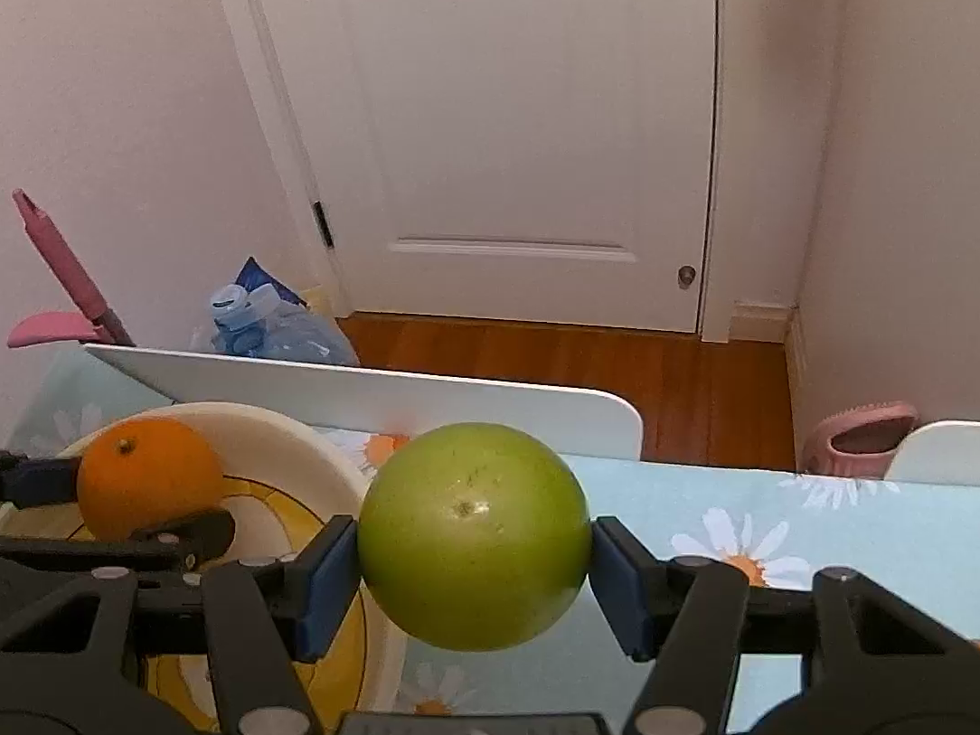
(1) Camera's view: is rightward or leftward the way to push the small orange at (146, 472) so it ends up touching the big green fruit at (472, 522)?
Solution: Rightward
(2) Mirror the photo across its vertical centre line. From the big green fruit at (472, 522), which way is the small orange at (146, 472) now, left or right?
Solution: Right
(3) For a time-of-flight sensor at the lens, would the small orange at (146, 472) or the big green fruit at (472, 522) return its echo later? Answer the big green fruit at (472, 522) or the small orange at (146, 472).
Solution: The small orange
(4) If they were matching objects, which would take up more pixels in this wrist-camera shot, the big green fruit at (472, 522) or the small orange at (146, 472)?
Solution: The big green fruit
